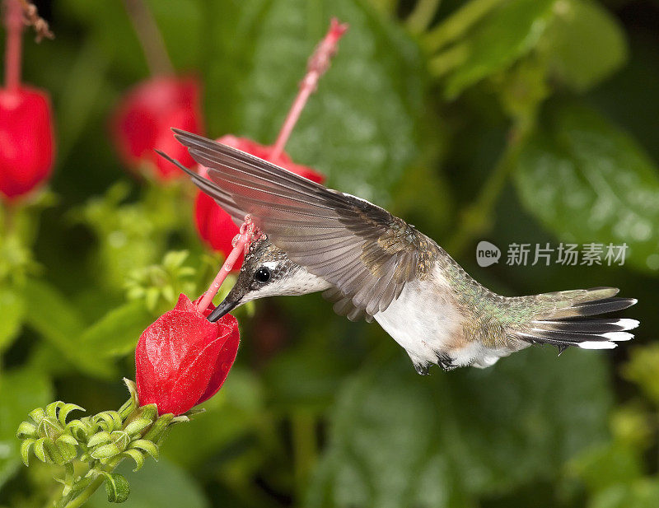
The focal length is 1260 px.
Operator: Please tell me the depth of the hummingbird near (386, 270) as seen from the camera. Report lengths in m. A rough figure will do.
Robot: 0.22 meters
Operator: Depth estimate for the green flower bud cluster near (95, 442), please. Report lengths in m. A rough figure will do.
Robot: 0.24 meters
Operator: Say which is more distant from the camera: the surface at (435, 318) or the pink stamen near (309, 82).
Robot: The pink stamen near (309, 82)
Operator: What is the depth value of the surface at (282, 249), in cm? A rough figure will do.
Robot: 21 centimeters
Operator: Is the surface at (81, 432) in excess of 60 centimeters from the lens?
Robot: Nope
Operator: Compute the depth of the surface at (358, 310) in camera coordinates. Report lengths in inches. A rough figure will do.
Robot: 8 inches
